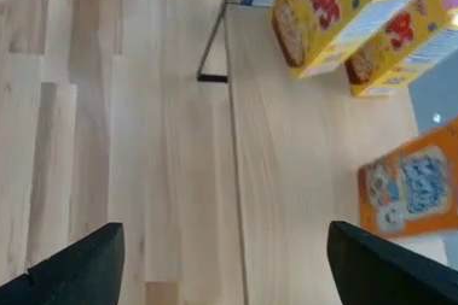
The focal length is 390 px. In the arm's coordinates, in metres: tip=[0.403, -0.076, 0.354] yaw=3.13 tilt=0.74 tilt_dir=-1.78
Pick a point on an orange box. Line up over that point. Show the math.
Orange box: at (445, 183)
Spot straight below the gripper: (145, 295)
Gap right in the image: about 0.185 m
Gap up in the image: about 0.064 m
Image right, in the arm's axes = (cos(yaw), sin(yaw)) = (cos(3.13), sin(3.13)) = (-1.000, 0.012)
Image up, in the arm's axes = (-sin(yaw), cos(yaw)) = (-0.012, -1.000)
Move = gap right * image right + gap up * image up = 0.185 * (-1.000, 0.012) + 0.064 * (-0.012, -1.000) = (-0.186, -0.062) m
New position = tip + move = (0.403, -0.076) + (-0.186, -0.062) = (0.217, -0.138) m
Distance to move = sqrt((-0.186)^2 + (-0.062)^2) = 0.196 m
Lined up to begin with (within 0.02 m)? 0.196 >= 0.02, so no
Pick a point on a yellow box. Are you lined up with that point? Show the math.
Yellow box: at (445, 17)
Spot straight below the gripper: (145, 295)
Gap right in the image: about 0.196 m
Gap up in the image: about 0.187 m
Image right, in the arm's axes = (cos(yaw), sin(yaw)) = (cos(3.13), sin(3.13)) = (-1.000, 0.012)
Image up, in the arm's axes = (-sin(yaw), cos(yaw)) = (-0.012, -1.000)
Move = gap right * image right + gap up * image up = 0.196 * (-1.000, 0.012) + 0.187 * (-0.012, -1.000) = (-0.198, -0.185) m
New position = tip + move = (0.403, -0.076) + (-0.198, -0.185) = (0.205, -0.261) m
Distance to move = sqrt((-0.198)^2 + (-0.185)^2) = 0.271 m
Lined up (within 0.02 m)? 0.271 >= 0.02, so no
